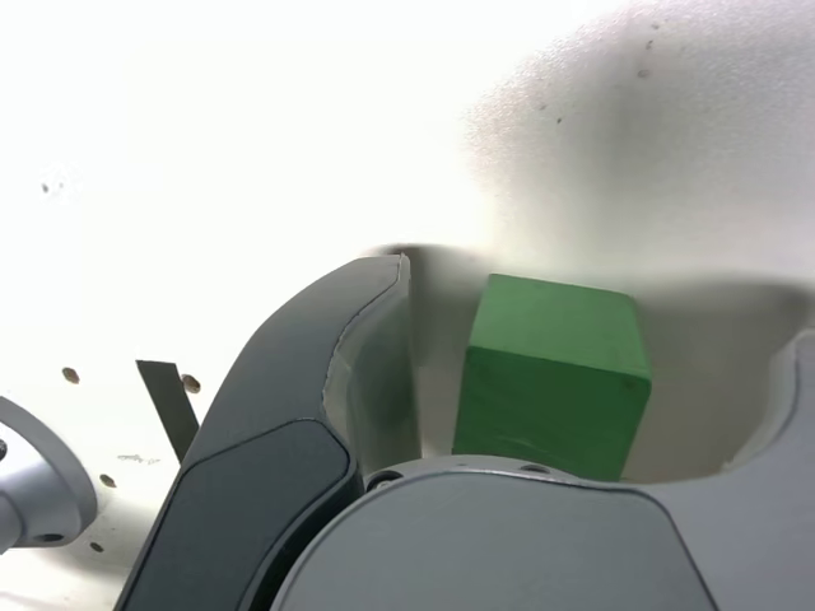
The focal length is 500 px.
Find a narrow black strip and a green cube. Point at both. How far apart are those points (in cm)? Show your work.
Narrow black strip: at (167, 402), depth ≈ 20.9 cm
Green cube: at (550, 379), depth ≈ 10.8 cm
Offset in the image plane ≈ 13.4 cm
Depth offset = 20.9 − 10.8 = 10.1 cm
Total distance = √(offset in the image plane² + depth offset²) = √(13.4² + 10.1²) = 16.8 cm
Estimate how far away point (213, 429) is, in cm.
7.5
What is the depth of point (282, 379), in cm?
8.2
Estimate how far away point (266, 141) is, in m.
0.14
